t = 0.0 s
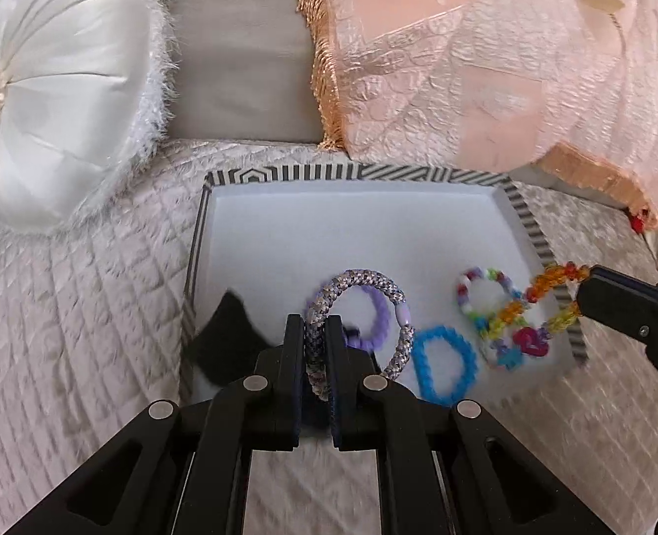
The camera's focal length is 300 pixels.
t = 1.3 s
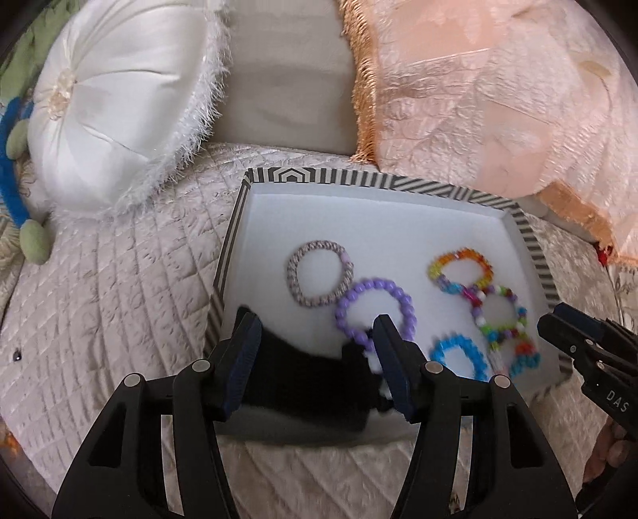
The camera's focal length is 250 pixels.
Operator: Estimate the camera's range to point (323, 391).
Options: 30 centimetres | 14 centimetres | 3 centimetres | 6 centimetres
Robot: 14 centimetres
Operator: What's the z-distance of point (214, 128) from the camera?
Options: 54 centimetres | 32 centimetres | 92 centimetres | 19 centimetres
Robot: 32 centimetres
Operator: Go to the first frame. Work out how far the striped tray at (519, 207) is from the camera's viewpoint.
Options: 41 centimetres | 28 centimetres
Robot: 28 centimetres
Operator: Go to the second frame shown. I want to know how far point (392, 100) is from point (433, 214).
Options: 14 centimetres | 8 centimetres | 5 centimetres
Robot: 14 centimetres
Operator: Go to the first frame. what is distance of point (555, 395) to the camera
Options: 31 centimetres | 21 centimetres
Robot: 21 centimetres
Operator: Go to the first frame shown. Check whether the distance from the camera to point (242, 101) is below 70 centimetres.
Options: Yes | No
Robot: Yes
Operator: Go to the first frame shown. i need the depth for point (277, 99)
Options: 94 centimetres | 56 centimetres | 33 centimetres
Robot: 33 centimetres
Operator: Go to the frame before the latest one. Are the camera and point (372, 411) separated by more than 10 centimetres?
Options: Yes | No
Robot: No
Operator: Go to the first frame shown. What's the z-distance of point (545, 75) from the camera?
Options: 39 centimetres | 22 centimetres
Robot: 22 centimetres
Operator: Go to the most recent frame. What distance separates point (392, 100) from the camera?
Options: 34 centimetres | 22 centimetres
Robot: 22 centimetres
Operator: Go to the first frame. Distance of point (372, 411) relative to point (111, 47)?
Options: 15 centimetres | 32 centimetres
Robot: 32 centimetres
